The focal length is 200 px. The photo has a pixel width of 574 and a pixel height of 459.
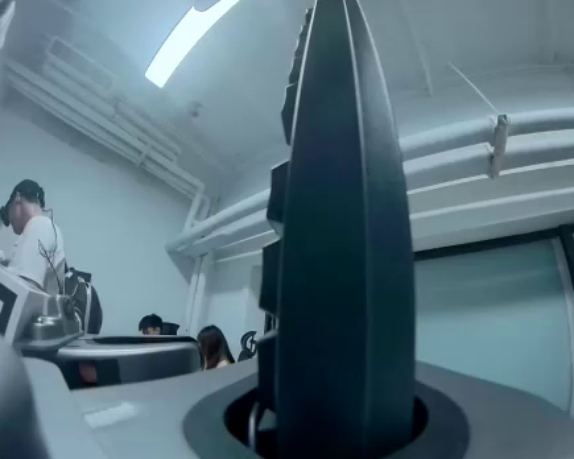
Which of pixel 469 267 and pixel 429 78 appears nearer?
pixel 469 267

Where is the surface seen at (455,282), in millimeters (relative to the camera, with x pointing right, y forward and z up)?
(1132, 1006, -348)

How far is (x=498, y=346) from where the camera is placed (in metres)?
0.655

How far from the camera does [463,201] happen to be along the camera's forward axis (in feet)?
2.951

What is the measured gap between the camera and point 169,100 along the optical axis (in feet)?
6.103

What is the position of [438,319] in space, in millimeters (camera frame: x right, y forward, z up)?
(998, 992, -600)

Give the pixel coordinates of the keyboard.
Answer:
[339, 231]

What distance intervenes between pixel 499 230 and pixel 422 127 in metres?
0.973

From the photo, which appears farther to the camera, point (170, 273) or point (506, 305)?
point (170, 273)

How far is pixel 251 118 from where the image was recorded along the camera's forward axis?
2.031 metres

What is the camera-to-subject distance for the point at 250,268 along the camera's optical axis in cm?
195.3

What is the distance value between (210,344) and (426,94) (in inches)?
105.45

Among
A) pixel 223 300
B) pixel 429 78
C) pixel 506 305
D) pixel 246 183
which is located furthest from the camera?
pixel 246 183

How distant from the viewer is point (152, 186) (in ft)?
7.451

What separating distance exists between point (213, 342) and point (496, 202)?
2.082m

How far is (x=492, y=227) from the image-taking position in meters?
0.775

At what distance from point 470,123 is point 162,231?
287.2 cm

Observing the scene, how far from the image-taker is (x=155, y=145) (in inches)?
75.34
